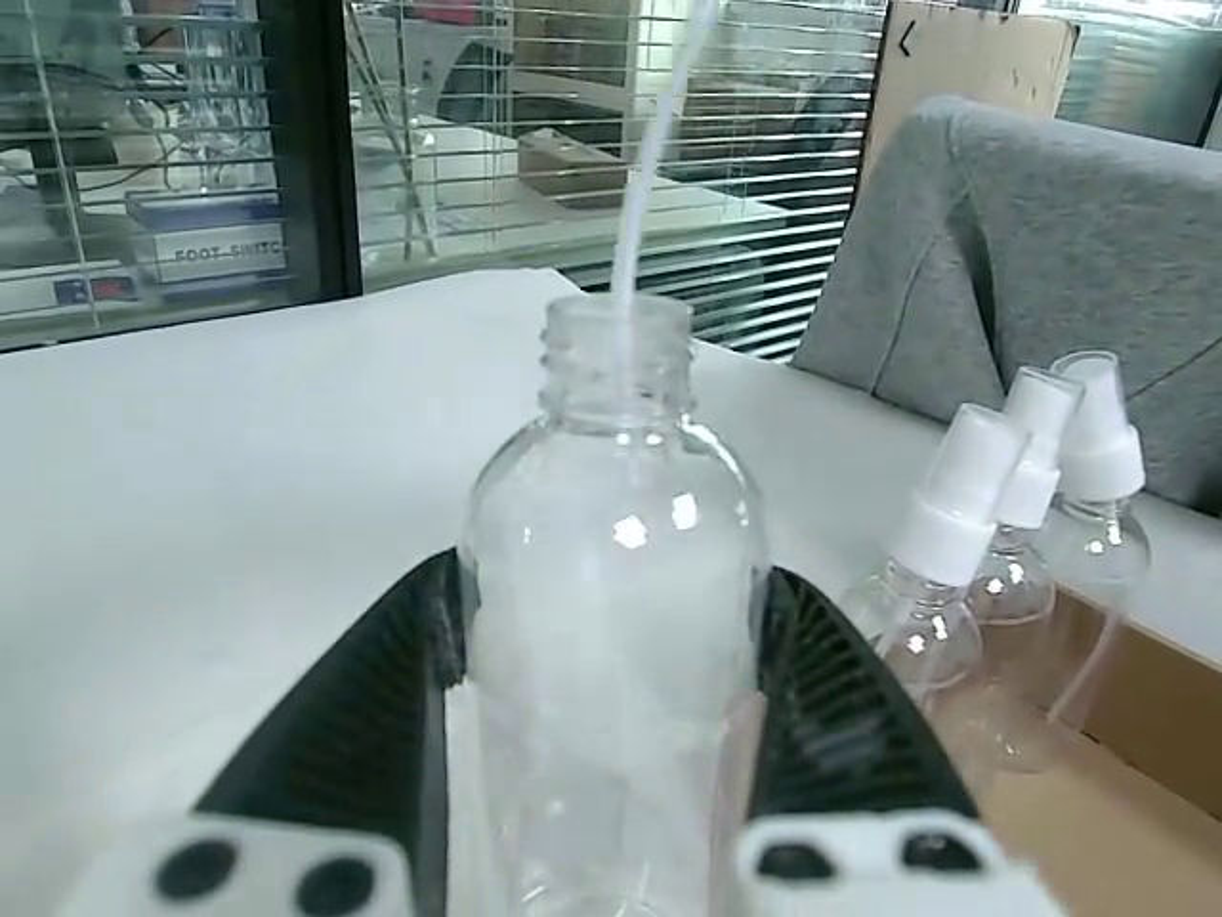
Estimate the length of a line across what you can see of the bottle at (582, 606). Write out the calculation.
Physical span ≈ 4.3 cm
Endpoints: (466, 606), (760, 606)
Span in pixels = 760 − 466 = 294 px
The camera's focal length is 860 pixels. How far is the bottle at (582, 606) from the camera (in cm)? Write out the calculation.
Distance from the camera = focal length × physical span ÷ span in pixels = 860 × 4.3 ÷ 294 = 12.6 cm
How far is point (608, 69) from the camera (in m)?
0.828
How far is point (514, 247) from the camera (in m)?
0.836
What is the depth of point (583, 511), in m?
0.117
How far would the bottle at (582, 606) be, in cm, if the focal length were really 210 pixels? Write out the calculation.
Distance from the camera = focal length × physical span ÷ span in pixels = 210 × 4.3 ÷ 294 = 3.1 cm
